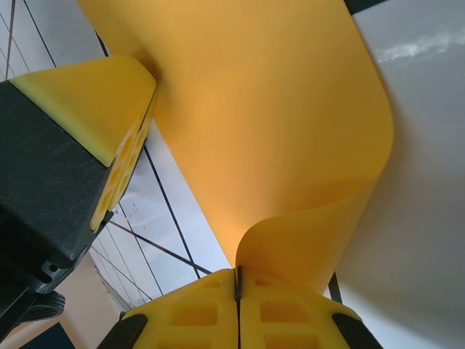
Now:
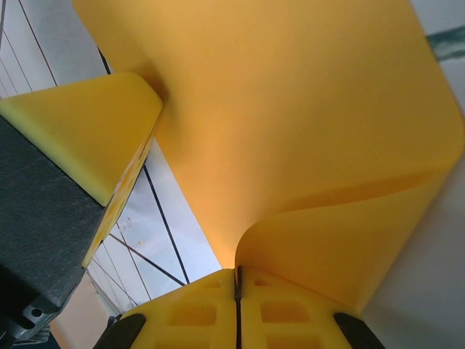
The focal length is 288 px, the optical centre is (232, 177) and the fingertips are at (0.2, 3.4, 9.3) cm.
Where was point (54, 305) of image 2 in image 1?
[68, 259]
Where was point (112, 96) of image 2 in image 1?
[113, 74]
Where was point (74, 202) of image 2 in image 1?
[82, 164]
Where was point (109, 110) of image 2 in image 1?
[111, 85]
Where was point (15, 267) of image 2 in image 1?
[34, 224]
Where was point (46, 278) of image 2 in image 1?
[61, 233]
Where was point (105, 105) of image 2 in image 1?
[107, 82]
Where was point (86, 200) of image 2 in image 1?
[92, 161]
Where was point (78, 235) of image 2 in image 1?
[86, 193]
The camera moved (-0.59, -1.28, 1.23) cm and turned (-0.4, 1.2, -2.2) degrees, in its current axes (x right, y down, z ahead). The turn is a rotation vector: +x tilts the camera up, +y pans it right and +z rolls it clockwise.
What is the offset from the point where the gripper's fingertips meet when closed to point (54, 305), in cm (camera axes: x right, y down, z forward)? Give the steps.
In image 1: (68, 259)
Lens distortion: small
Without the rotation = (68, 259) rotated by (0.4, -1.2, 2.2) degrees = (57, 251)
Parallax in y = 251 − 305 = -54 px
Pixels from centre = 251 − 177 = 74 px
Depth = (focal length × move down − pixels from centre × move ahead) / parallax = (288 × (-1.28) − 74 × 1.23) / (-54) = (-368.64 − 91.02) / (-54) = -459.66 / (-54) = 8.5 cm
Right of the camera = (x − centre x) × depth / focal length = (54 − 232) × 8.5 / 288 = -5.3 cm
Down from the camera = (y − centre y) × depth / focal length = (305 − 177) × 8.5 / 288 = 3.8 cm
From the fingertips = (right, down, depth) − fingertips = (-5.3, 3.8, 8.5) − (0.2, 3.4, 9.3) = (-5.5, 0.4, -0.8) cm
Would closing now pinch that exact spot? no
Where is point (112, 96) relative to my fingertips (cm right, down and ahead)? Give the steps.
In image 1: (113, 74)
Lens distortion: small
Without the rotation = (113, 74) rotated by (0.4, -1.2, 2.2) degrees = (110, 66)
Parallax in y = 66 − 96 = -30 px
Pixels from centre = 66 − 177 = -111 px
Depth = (focal length × move down − pixels from centre × move ahead) / parallax = (288 × (-1.28) − (-111) × 1.23) / (-30) = (-368.64 − (-136.53)) / (-30) = -232.11 / (-30) = 7.7 cm
Right of the camera = (x − centre x) × depth / focal length = (112 − 232) × 7.7 / 288 = -3.2 cm
Down from the camera = (y − centre y) × depth / focal length = (96 − 177) × 7.7 / 288 = -2.2 cm
From the fingertips = (right, down, depth) − fingertips = (-3.2, -2.2, 7.7) − (0.2, 3.4, 9.3) = (-3.4, -5.6, -1.6) cm
Would closing now pinch that exact spot? no
